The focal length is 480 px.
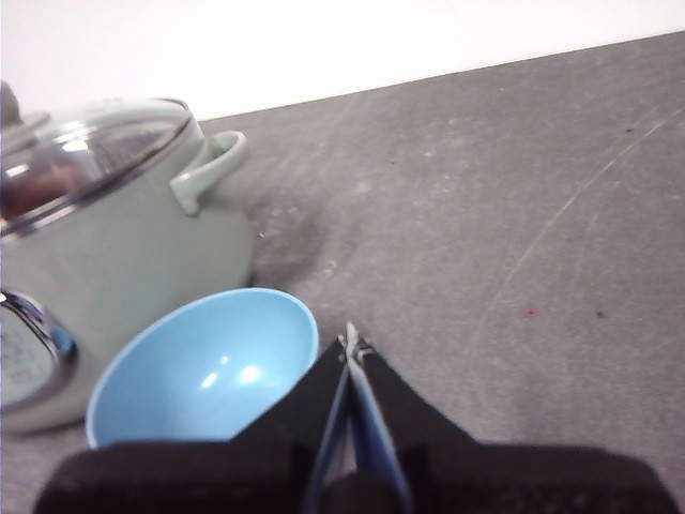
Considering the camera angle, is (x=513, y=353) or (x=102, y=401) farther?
(x=513, y=353)

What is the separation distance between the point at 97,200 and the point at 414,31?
0.575 meters

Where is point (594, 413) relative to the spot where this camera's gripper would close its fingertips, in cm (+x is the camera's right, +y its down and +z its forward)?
(11.7, 5.0, 9.9)

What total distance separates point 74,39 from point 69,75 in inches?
2.99

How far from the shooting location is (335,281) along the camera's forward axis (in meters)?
0.376

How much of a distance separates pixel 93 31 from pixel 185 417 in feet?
2.588

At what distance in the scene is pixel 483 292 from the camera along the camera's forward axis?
1.056 feet

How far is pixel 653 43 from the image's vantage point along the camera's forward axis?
1.980 feet

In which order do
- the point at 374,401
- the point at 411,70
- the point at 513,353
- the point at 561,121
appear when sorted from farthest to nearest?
the point at 411,70 → the point at 561,121 → the point at 513,353 → the point at 374,401

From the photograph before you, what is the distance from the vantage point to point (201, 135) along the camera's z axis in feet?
1.097

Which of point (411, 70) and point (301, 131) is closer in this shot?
point (301, 131)

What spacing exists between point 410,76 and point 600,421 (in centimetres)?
62.2

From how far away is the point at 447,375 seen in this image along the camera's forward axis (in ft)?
0.902

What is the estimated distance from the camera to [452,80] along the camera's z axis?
0.694 meters

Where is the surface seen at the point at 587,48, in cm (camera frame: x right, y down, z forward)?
(31.7, -27.8, 65.1)

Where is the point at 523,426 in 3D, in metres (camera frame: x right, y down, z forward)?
(0.085, 0.084, 0.237)

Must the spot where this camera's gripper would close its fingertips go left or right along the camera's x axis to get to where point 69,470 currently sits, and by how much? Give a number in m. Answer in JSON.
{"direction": "left", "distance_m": 0.031}

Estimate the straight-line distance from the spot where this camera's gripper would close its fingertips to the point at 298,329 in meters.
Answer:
0.143

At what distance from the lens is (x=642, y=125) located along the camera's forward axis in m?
0.443

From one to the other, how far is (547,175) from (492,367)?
0.218 m

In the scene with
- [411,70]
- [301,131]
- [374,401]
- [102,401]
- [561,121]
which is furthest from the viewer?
[411,70]

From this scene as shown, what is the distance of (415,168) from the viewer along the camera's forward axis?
0.497m

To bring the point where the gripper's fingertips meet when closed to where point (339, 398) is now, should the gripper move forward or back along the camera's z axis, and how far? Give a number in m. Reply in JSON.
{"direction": "back", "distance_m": 0.031}

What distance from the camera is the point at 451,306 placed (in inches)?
12.54

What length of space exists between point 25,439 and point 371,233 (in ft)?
0.954

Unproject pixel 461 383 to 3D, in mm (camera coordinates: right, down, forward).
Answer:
(61, 71, 268)

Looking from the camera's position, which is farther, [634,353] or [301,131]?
[301,131]
